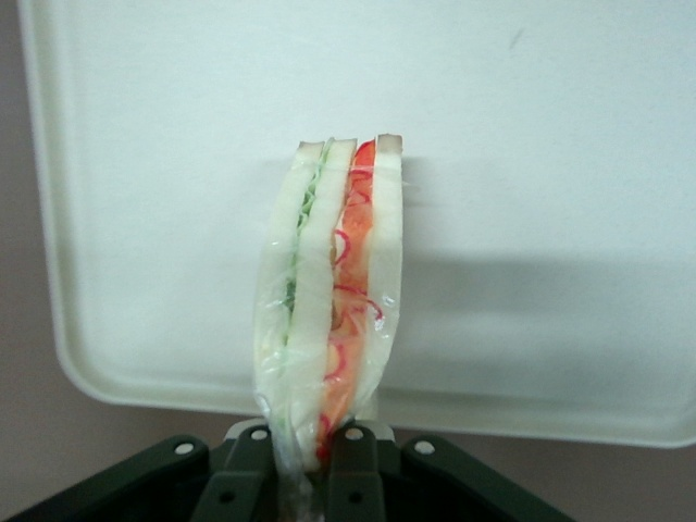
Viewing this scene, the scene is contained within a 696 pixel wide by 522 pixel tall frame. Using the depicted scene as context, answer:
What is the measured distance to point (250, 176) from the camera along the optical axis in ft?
0.739

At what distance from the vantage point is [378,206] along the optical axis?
0.152 metres

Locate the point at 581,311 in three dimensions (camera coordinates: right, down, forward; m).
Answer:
(0.126, 0.025, 0.230)

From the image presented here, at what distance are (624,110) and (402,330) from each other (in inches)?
6.23

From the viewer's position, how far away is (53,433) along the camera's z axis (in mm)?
270

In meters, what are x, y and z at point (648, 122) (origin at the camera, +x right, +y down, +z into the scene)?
(0.148, -0.072, 0.208)

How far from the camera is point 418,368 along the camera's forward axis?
0.792ft

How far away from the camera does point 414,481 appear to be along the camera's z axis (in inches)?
4.10

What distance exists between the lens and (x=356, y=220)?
0.147 m

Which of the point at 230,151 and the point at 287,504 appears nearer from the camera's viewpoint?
the point at 287,504

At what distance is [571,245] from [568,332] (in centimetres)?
4.9

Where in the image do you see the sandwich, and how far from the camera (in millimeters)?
(332, 294), 134 millimeters

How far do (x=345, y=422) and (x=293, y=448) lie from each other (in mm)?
17

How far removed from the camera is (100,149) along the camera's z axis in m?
0.227

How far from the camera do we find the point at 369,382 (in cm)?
12.6

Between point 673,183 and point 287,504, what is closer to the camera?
point 287,504

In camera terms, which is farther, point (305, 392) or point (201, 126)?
point (201, 126)

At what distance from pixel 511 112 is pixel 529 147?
0.064ft

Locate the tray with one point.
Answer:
[544, 163]
